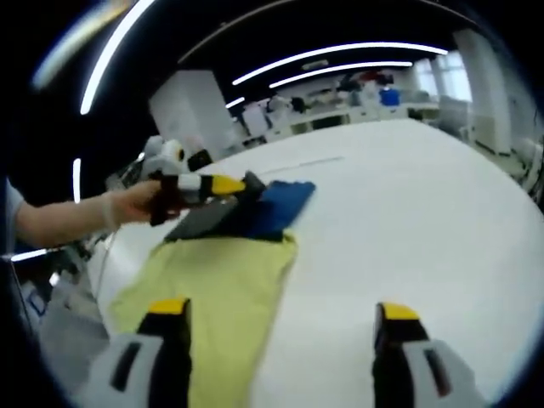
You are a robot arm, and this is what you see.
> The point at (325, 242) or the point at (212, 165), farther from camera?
point at (212, 165)
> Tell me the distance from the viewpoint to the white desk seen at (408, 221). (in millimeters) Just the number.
184
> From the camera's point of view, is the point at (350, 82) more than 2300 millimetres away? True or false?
true
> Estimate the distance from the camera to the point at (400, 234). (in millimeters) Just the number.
174
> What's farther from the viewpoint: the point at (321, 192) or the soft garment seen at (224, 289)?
point at (321, 192)
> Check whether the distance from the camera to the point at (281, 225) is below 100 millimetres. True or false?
false
